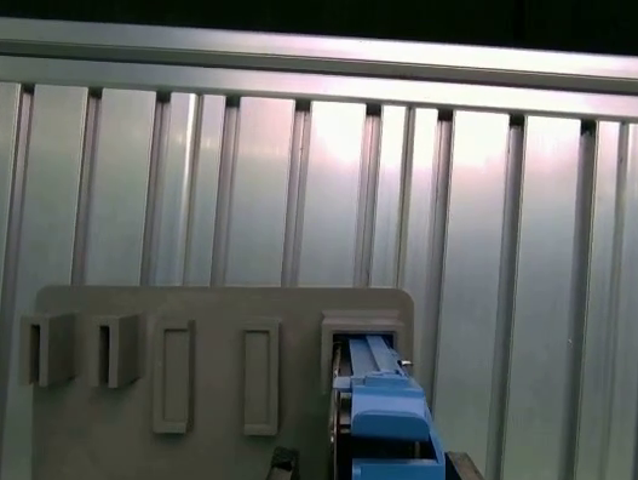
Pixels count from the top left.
Tell me the distance between the camera and pixel (518, 18).
Answer:
1081 millimeters
Tell me the distance between the camera and pixel (139, 124).
Answer:
276 millimeters
Tell me the distance between the camera and pixel (120, 304).
Answer:
262 millimeters
Tell me the distance between the camera and pixel (487, 342).
Answer:
256 millimeters
Tell me the distance between the camera and pixel (95, 341).
Answer:
242 millimeters
Tell me the distance between the camera and pixel (367, 229).
Answer:
266 millimeters
Tell me how far into the scene pixel (610, 167) sits, measured from the camera.
Answer:
258 millimeters
Measure the straight-line distance from pixel (518, 18) to pixel (367, 229).
Answer:
1046 millimeters
